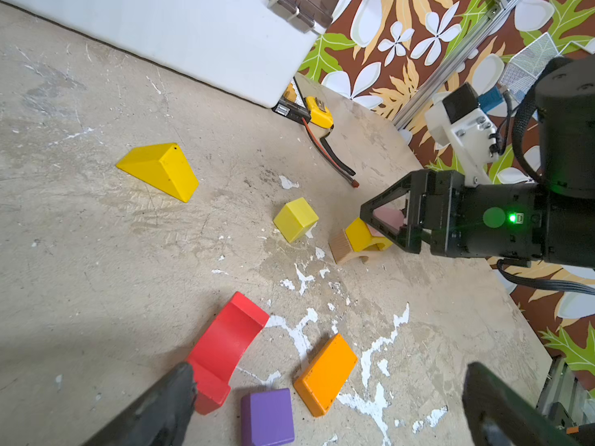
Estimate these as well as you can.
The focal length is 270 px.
Query: To shift a zoomed-in viewing window from the loose yellow cube at pixel (295,219) over to the yellow wedge, would the window move left or right?
(1) right
(2) left
Result: 2
Query: Drawing a vertical line through the yellow block at pixel (358,236), how many of the red arch and the yellow block at pixel (358,236) lie strictly to its right in the picture: one or none?
(1) none
(2) one
Result: 1
Query: Which way, right or left, would the yellow wedge travel in the picture if someone kicked it straight at the loose yellow cube at pixel (295,219)?
(1) left
(2) right
Result: 2
Query: Which side of the yellow block at pixel (358,236), right or left in the camera view, faces away from the red arch?
(1) right
(2) left
Result: 1
Query: Suppose the lens is sharp at the distance of the yellow block at pixel (358,236). Is the red arch blurry from being in front of the focus or behind the focus?
(1) behind the focus
(2) in front of the focus
Result: 2
Query: If the items were listed from top to bottom as they appear in the image, would the red arch come after the yellow wedge?
(1) no
(2) yes
Result: 2
